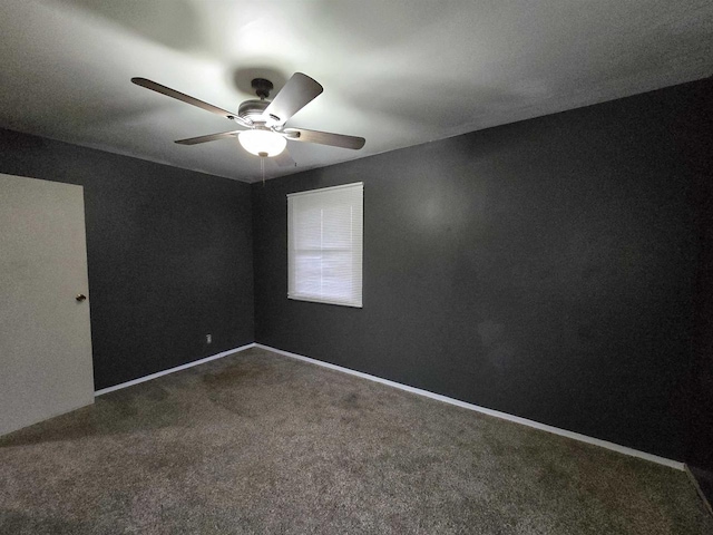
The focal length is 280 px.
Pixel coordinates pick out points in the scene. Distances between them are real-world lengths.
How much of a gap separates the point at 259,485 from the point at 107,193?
303 centimetres

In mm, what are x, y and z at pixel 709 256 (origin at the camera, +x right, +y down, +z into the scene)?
(2052, -62, 1637)

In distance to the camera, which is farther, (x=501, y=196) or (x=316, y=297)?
(x=316, y=297)

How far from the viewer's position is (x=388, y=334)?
2975 mm

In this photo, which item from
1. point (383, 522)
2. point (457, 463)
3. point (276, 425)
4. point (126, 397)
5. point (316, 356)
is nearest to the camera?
point (383, 522)

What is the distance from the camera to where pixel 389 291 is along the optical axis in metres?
2.95

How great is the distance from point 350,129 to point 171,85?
127cm

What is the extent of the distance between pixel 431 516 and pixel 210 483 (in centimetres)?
128

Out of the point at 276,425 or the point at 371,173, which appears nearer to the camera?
the point at 276,425

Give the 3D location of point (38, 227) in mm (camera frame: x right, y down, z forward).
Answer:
(-2571, -320, 2273)

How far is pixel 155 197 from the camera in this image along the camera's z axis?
3.16m

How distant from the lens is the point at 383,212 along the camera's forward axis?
9.65ft

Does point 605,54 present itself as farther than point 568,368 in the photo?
No

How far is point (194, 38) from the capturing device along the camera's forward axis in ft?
4.40

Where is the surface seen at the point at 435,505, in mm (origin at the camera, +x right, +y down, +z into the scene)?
(428, 1296, 1532)

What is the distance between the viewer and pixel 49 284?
234cm

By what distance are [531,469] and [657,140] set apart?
223cm

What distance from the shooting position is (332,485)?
1662 mm

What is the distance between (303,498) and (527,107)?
2.91 m

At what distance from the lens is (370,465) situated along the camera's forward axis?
1821 millimetres

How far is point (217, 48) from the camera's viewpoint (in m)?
1.41

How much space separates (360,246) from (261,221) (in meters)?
1.77

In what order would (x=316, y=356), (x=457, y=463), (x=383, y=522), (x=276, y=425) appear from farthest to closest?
(x=316, y=356), (x=276, y=425), (x=457, y=463), (x=383, y=522)
